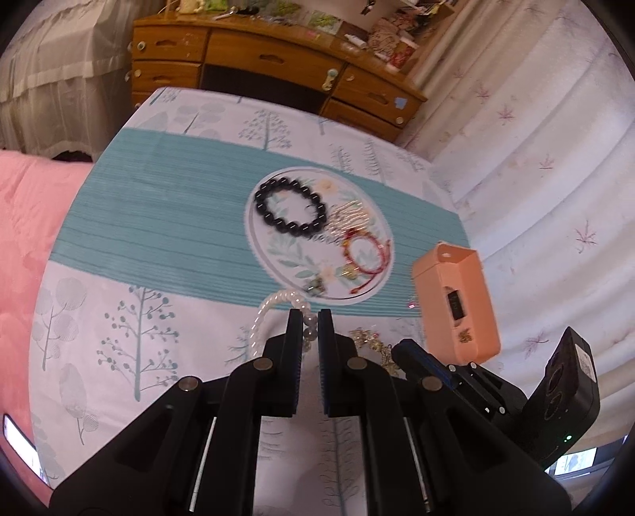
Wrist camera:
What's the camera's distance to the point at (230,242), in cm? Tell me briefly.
Roughly 24.6 centimeters from the viewpoint.
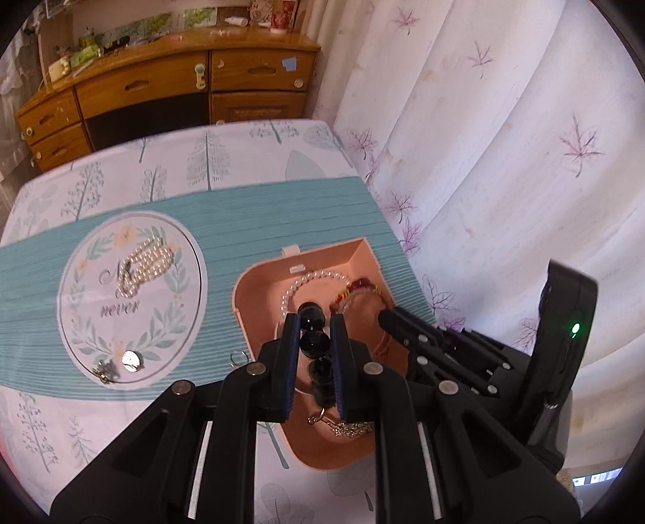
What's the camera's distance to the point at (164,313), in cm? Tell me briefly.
Roughly 19.9 centimeters from the viewpoint.
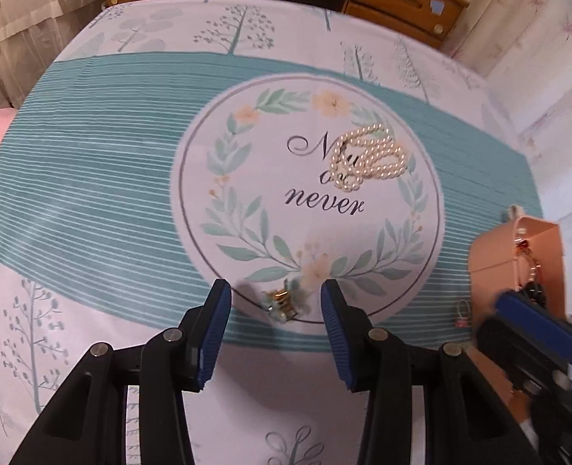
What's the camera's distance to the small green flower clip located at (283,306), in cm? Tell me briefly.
Roughly 13.2 centimeters from the viewpoint.
